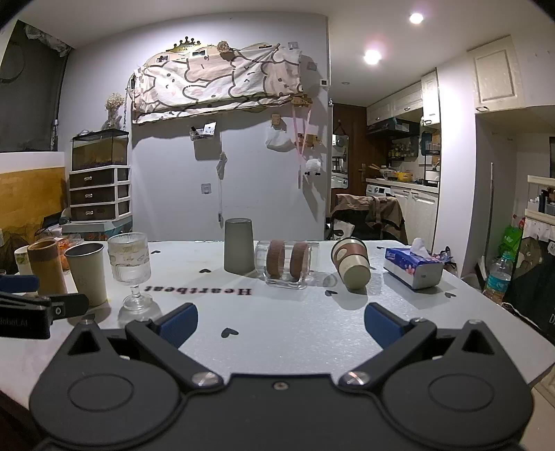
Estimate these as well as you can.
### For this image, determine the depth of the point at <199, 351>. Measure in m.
0.30m.

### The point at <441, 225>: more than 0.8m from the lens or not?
Yes.

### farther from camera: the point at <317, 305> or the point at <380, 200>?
The point at <380, 200>.

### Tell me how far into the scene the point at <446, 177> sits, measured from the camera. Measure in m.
1.68m.

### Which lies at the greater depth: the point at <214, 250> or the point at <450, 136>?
The point at <450, 136>.

